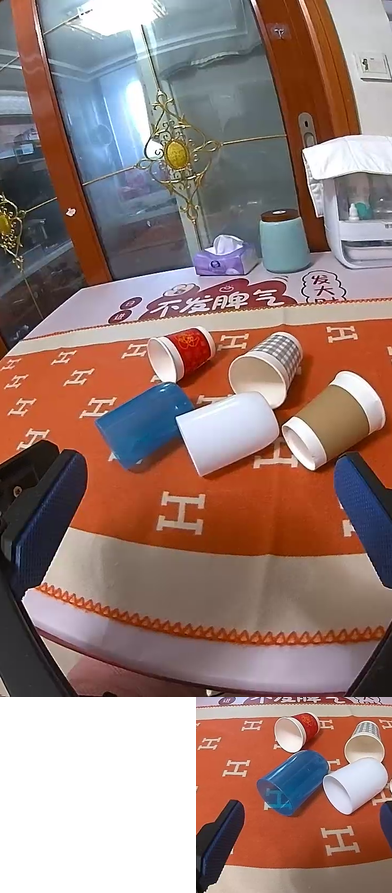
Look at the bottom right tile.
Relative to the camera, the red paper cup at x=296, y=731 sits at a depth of 15.4 inches.
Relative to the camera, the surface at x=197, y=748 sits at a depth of 17.2 inches.
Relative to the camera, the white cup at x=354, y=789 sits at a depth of 11.5 inches.
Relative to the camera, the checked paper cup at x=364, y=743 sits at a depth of 13.9 inches.
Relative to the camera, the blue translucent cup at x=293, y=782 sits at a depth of 11.7 inches.
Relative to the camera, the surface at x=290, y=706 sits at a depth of 21.7 inches.
